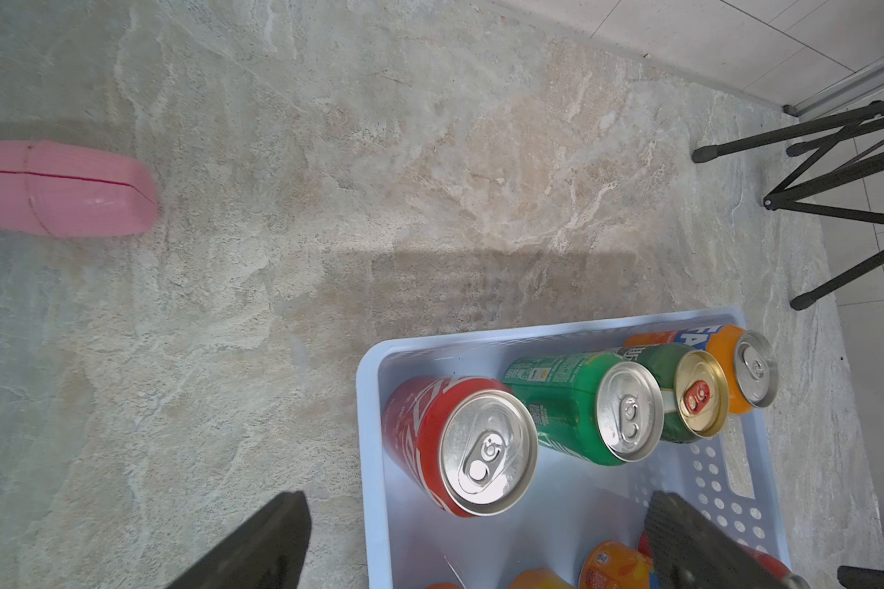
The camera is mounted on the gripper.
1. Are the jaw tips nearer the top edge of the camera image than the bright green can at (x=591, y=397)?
no
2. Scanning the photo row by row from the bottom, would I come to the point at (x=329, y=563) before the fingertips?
yes
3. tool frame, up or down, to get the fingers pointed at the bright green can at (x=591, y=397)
down
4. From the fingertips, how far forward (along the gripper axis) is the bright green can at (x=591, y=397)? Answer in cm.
about 9.9 centimetres
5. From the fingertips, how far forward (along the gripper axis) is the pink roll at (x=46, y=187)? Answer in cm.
about 11.5 centimetres
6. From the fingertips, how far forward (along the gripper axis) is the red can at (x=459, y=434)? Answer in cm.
about 6.3 centimetres
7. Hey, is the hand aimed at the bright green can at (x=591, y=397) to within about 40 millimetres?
no
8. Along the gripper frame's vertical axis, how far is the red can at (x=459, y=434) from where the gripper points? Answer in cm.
down: 4.2 centimetres
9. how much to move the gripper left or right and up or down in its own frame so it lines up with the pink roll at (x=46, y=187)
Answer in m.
left: 0.204 metres, then up: 0.053 metres
